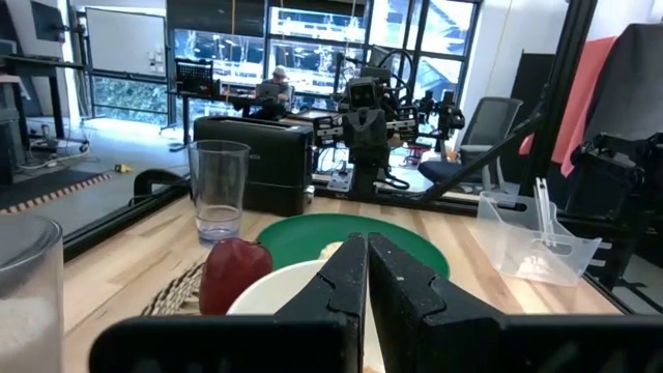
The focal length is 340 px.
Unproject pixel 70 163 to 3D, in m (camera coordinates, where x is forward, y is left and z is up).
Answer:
(3.350, 2.666, 0.271)

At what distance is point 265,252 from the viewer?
0.335 metres

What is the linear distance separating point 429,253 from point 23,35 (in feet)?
14.735

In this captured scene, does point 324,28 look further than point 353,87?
Yes

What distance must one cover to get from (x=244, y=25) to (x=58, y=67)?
2.152 metres

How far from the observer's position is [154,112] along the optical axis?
4.605 metres

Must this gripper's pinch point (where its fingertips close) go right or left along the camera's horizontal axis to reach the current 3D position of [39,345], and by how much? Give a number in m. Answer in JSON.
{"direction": "left", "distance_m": 0.175}

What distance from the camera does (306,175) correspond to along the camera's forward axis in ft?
2.181

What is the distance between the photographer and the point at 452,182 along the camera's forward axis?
0.748 meters

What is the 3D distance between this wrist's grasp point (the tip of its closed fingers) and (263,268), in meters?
0.238

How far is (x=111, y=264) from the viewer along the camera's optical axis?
1.388 feet

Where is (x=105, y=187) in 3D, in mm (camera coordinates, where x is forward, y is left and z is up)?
(2974, 2056, 27)

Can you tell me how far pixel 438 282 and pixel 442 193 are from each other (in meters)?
0.723

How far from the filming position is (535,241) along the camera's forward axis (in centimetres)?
50.0

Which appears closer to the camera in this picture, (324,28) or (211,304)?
(211,304)

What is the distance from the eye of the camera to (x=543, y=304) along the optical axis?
0.450m

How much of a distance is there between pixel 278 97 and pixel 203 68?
101.6 cm

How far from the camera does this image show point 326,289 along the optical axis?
6.8cm

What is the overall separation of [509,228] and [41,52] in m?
4.622

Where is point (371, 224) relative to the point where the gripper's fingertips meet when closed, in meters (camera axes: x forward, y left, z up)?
(0.444, -0.050, -0.037)

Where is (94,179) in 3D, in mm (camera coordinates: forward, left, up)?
(3017, 2181, 93)

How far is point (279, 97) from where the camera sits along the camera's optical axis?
4.073 meters

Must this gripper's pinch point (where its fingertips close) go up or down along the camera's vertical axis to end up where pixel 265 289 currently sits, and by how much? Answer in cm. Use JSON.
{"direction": "down", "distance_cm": 5.6}

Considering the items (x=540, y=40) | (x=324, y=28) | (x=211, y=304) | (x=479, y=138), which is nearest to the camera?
(x=211, y=304)

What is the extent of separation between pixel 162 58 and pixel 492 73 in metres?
4.208

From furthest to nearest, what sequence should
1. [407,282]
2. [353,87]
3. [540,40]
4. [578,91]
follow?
1. [540,40]
2. [578,91]
3. [353,87]
4. [407,282]
